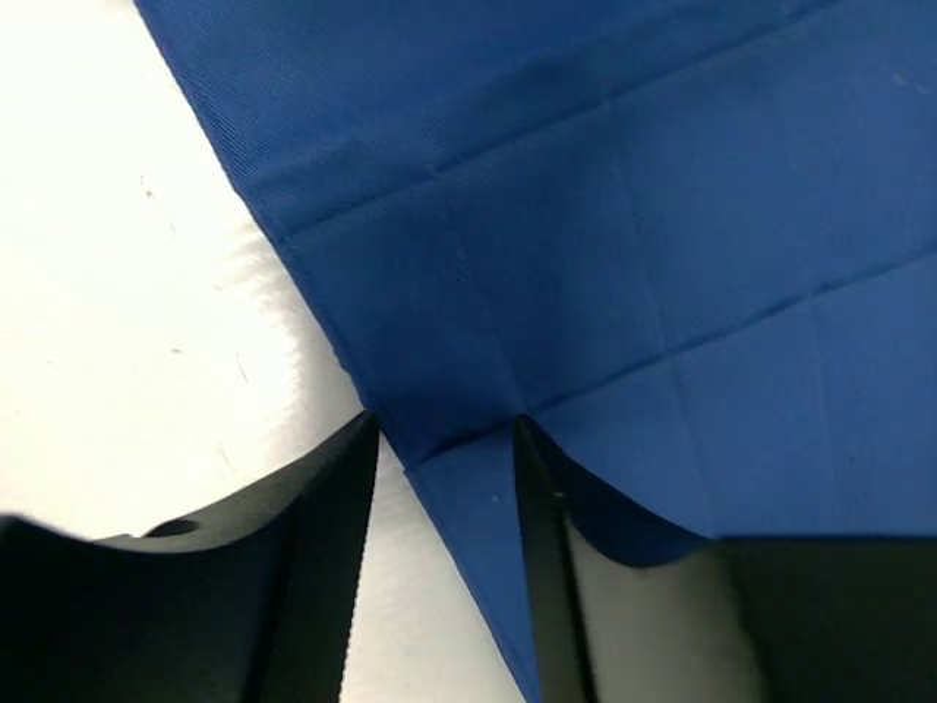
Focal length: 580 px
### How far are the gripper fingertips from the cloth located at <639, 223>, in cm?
6.9

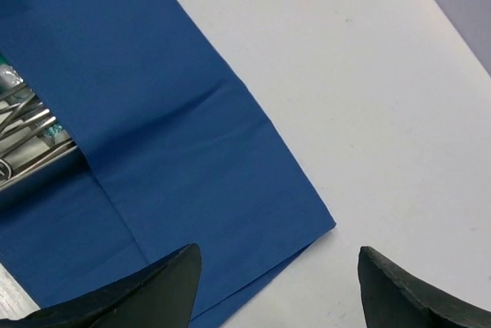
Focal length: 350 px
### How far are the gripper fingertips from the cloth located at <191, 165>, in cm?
15.9

